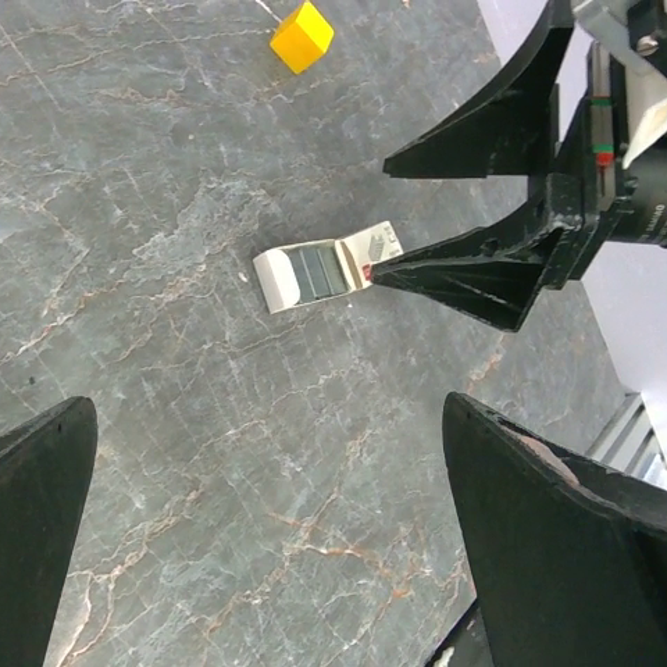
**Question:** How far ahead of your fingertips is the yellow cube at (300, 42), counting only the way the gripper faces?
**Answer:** Approximately 27.7 centimetres

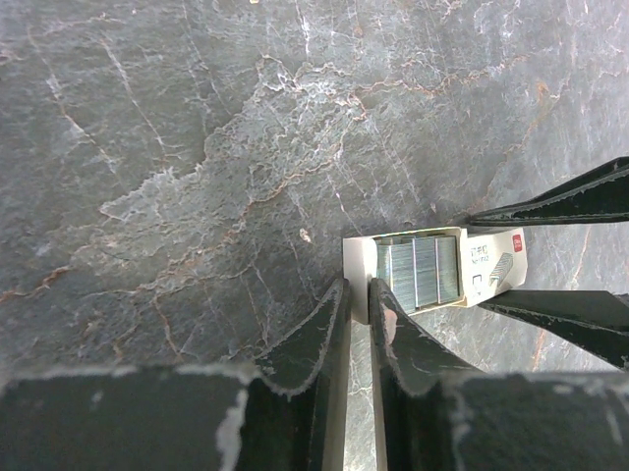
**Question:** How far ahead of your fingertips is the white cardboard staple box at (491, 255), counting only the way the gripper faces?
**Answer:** Approximately 3.5 centimetres

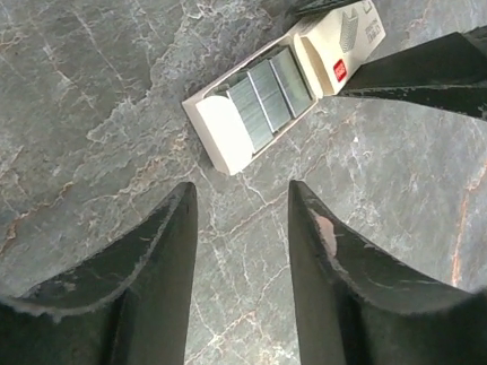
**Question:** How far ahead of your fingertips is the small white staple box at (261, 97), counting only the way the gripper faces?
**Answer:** Approximately 4.8 centimetres

